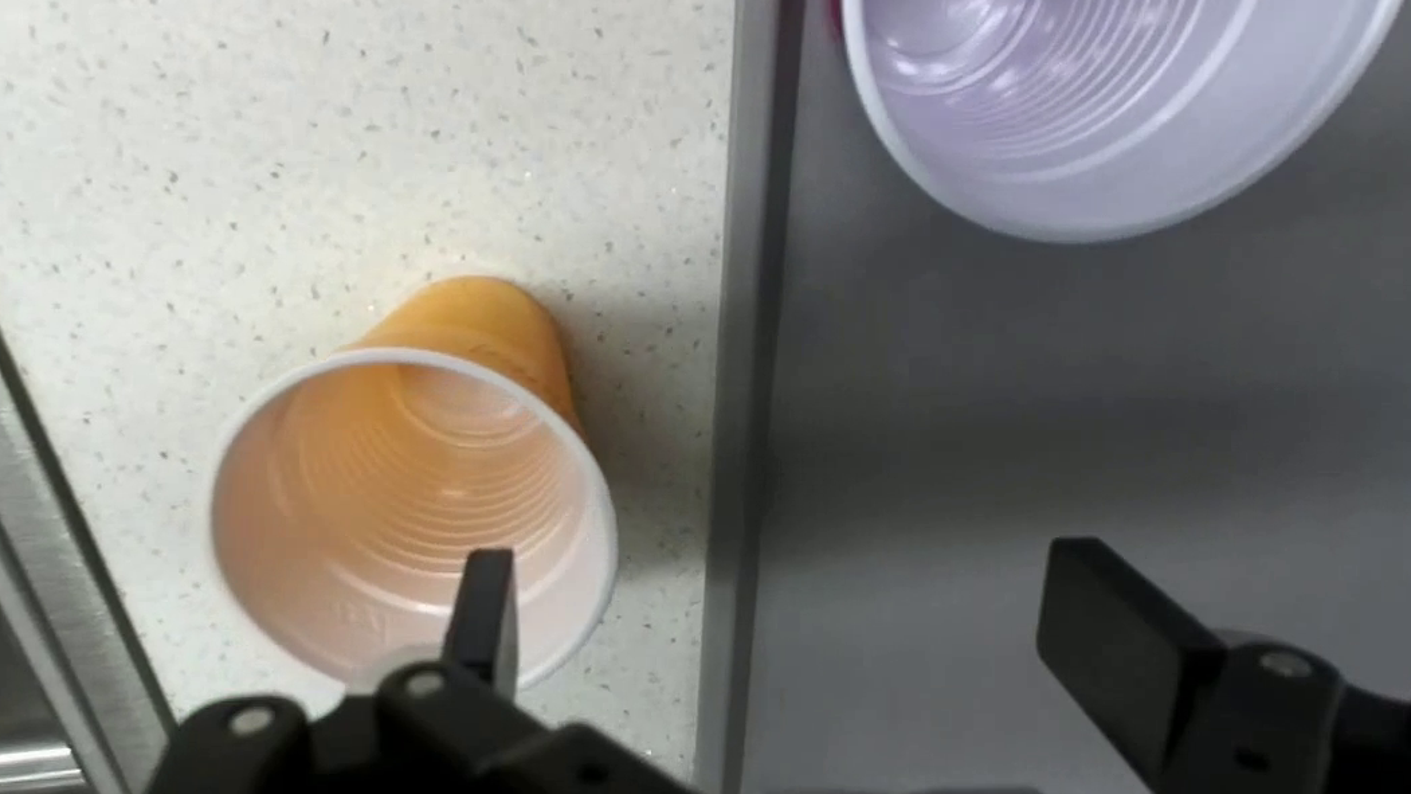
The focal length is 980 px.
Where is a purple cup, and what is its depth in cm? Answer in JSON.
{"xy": [1110, 122], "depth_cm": 21.2}
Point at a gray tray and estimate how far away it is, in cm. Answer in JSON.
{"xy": [936, 430], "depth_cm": 32.7}
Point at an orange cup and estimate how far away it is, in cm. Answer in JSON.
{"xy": [399, 485], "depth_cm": 29.6}
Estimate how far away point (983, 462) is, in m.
0.331
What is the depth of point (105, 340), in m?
0.322
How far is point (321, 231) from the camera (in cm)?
30.5
